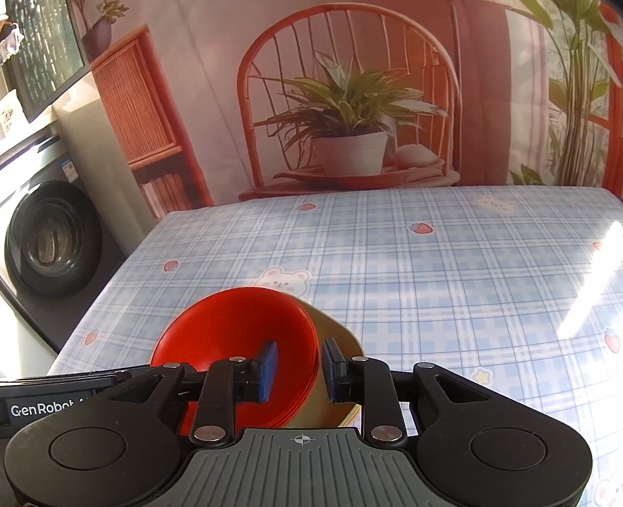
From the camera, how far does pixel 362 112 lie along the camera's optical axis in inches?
19.25

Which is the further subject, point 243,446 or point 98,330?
point 98,330

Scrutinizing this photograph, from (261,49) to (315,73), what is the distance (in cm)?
10.5

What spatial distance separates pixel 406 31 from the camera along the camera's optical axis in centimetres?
38.1

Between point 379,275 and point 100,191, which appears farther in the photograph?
point 100,191

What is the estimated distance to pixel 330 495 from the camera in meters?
0.038

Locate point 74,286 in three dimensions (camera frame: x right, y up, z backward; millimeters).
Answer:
(-990, -118, -965)

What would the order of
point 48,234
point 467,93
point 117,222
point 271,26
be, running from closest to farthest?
point 271,26, point 467,93, point 48,234, point 117,222

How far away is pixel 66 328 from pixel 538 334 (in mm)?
1466

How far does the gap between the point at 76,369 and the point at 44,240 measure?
1.103m

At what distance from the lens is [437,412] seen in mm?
60

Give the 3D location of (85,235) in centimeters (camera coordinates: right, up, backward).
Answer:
(-97.4, 9.5, -103.4)

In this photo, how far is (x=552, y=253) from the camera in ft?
0.907

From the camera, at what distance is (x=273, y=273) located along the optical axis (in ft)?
1.145

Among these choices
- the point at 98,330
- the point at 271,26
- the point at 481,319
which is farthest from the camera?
the point at 271,26

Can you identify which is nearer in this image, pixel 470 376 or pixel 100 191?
pixel 470 376

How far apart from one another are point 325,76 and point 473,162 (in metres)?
0.330

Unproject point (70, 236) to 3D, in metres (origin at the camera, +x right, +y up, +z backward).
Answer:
(-1.078, 0.098, -1.030)

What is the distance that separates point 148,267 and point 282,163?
1.058 feet

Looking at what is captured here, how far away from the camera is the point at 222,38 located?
16.54 inches

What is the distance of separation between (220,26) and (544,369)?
0.652 meters

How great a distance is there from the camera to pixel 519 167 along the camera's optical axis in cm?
49.6

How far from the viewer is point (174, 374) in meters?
0.080
